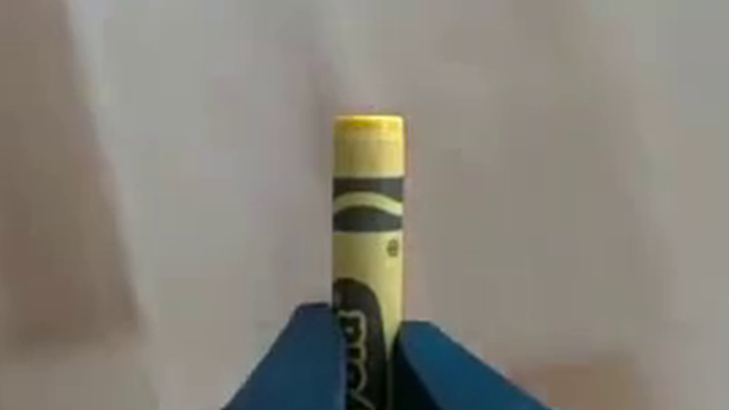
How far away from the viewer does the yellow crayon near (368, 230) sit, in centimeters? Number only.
10

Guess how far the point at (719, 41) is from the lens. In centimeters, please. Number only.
15

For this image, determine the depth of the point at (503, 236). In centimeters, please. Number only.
15

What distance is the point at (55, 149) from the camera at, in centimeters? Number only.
15

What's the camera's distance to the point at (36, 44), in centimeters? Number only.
15

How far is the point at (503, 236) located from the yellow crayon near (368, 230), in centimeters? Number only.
5

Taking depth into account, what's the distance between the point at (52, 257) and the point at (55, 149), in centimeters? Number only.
2

